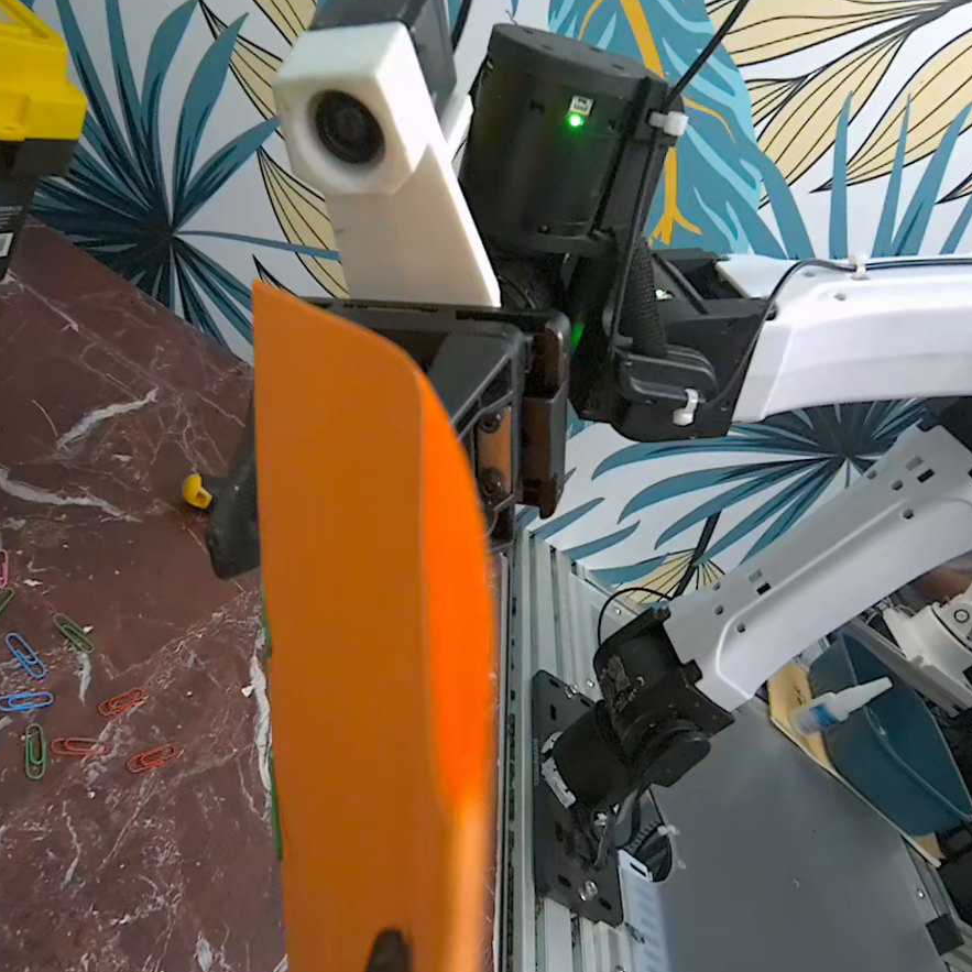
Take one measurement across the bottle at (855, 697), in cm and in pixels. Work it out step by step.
Physical span ≈ 11.7 cm
Opposite edges: (792, 726), (891, 682)
Apparent span = √((891 − 792)² + (726 − 682)²) = 108 px
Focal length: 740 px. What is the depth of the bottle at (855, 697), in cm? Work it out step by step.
Distance = focal length × physical span ÷ apparent span = 740 × 11.7 ÷ 108 = 80.2 cm
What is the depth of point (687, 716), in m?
0.485
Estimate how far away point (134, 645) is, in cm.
44.4
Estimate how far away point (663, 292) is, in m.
0.323
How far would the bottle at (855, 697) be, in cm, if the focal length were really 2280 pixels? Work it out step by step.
Distance = focal length × physical span ÷ apparent span = 2280 × 11.7 ÷ 108 = 247.0 cm
